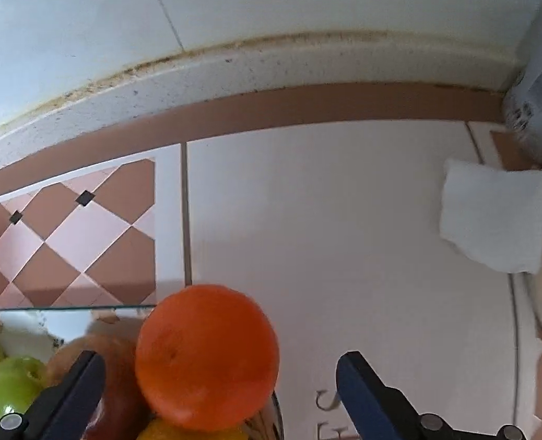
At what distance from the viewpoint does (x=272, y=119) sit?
0.748 feet

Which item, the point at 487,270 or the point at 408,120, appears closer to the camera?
the point at 487,270

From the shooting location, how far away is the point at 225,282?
193 mm

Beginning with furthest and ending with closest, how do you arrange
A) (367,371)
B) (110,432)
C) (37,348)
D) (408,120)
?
(408,120), (37,348), (110,432), (367,371)

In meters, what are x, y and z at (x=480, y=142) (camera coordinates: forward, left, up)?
(0.215, -0.171, 0.068)

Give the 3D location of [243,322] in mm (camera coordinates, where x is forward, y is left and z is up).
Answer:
(112, 9, -37)

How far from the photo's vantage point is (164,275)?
19.7 cm

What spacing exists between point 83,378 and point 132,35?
0.200 meters

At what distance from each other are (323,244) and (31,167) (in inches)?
10.37

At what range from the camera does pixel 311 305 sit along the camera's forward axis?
7.29 inches

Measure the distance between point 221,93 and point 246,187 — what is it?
0.080 metres

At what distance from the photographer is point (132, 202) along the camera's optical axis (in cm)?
21.5

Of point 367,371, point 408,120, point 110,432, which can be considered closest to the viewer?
point 367,371

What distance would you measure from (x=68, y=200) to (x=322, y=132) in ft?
0.664

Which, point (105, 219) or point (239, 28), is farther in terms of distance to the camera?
point (105, 219)

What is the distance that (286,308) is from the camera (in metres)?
0.186

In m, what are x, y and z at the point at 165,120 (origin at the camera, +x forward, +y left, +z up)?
(0.235, 0.079, 0.080)

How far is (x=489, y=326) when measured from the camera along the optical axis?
0.172 meters

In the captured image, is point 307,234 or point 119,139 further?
point 119,139

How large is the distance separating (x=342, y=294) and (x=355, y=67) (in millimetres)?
164

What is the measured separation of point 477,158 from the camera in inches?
8.30

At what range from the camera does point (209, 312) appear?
113 millimetres

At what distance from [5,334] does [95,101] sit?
19.5 cm
